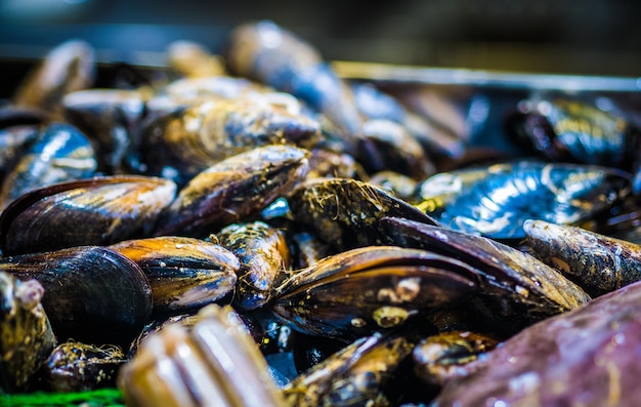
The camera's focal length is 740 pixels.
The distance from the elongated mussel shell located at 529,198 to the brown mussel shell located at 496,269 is 7 cm.
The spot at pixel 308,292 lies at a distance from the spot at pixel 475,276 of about 4 cm.
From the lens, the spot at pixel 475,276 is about 19 cm away.
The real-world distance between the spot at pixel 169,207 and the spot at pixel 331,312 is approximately 7 cm.
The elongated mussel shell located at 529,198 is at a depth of 25 cm.
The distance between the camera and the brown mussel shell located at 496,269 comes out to 19 cm.
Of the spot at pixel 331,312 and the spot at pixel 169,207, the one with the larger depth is the spot at pixel 169,207.
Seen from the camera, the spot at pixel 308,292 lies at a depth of 20 cm.
